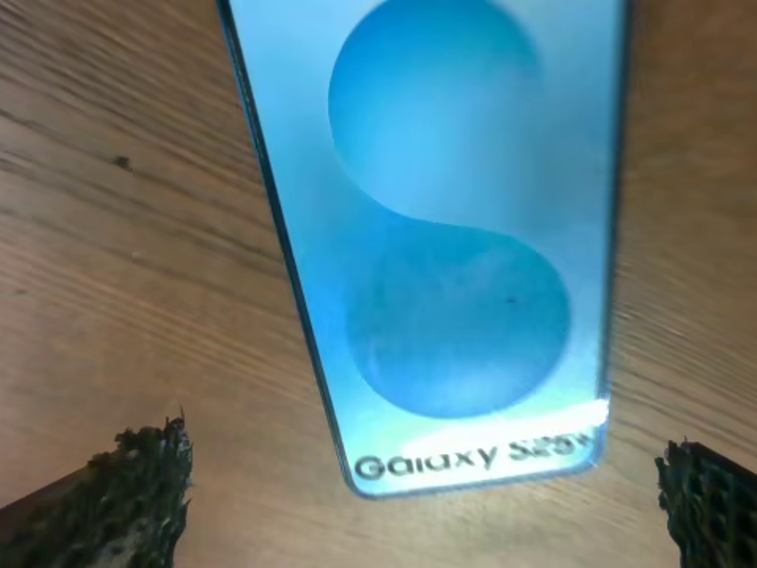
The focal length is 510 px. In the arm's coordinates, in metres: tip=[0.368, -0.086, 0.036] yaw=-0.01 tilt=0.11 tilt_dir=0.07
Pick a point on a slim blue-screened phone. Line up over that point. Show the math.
Slim blue-screened phone: at (432, 104)
Going straight down, the gripper lands at: (415, 350)
Offset right in the picture ~ 0.004 m
Offset up in the picture ~ 0.059 m
Picture right, in the arm's axes = (cos(yaw), sin(yaw)) = (cos(-0.01), sin(-0.01)) = (1.000, -0.010)
Picture up, in the arm's axes = (-sin(yaw), cos(yaw)) = (0.010, 1.000)
Move = offset right * picture right + offset up * picture up = 0.004 * (1.000, -0.010) + 0.059 * (0.010, 1.000) = (0.005, 0.059) m
New position = tip + move = (0.368, -0.086) + (0.005, 0.059) = (0.373, -0.027) m
Length of the move = sqrt(0.005**2 + 0.059**2) = 0.059 m
Lined up to begin with (within 0.02 m)? 0.059 >= 0.02, so no
